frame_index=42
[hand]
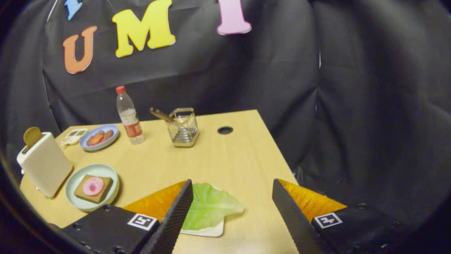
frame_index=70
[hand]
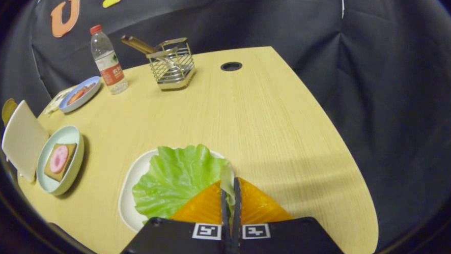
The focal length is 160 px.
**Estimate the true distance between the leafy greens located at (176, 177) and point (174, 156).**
1.2in

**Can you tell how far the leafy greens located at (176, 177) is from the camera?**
6.5in

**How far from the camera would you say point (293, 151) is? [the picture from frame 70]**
7.9in

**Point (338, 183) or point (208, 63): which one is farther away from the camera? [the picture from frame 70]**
point (208, 63)

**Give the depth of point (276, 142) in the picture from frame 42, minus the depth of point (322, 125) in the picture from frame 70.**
29.2in

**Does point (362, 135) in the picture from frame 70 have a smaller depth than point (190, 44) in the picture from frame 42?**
yes

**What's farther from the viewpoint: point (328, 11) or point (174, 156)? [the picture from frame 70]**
point (328, 11)

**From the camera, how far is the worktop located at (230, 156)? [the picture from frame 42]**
17.6in

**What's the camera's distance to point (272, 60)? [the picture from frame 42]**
28.4in

